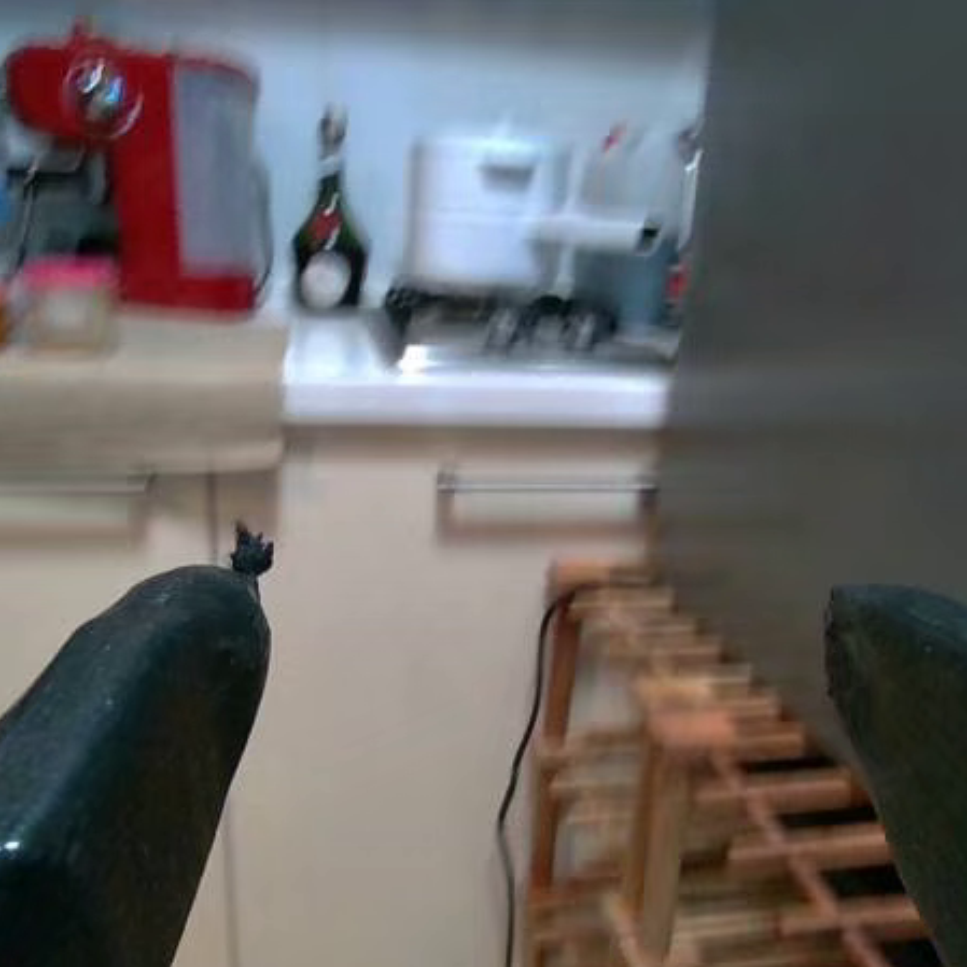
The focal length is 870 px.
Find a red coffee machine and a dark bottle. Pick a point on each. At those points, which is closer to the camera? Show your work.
Red coffee machine: pixel (166, 115), depth ~ 88.8 cm
Dark bottle: pixel (330, 246), depth ~ 105.2 cm
Compare the depths: 88.8 < 105.2
Answer: red coffee machine
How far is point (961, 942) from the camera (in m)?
0.076
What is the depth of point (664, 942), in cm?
56.9
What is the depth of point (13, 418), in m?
0.649
